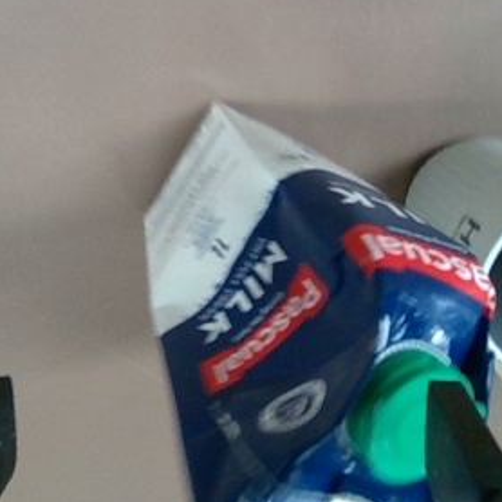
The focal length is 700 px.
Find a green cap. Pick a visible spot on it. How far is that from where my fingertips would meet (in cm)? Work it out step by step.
Where the fingertips would meet: at (220, 422), depth ~ 16.4 cm
Green cap: at (389, 416), depth ~ 16.0 cm
Forward = object depth - fingertip depth = 16.0 - 16.4 = -0.4 cm
Right of the fingertips ~ 3.9 cm
Down from the fingertips ~ -0.3 cm
Distance = sqrt(forward**2 + right**2 + down**2) = sqrt((-0.4)**2 + 3.9**2 + (-0.3)**2) = 3.9 cm
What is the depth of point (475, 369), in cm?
17.8
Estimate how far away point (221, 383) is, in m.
0.193
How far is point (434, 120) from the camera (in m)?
0.357
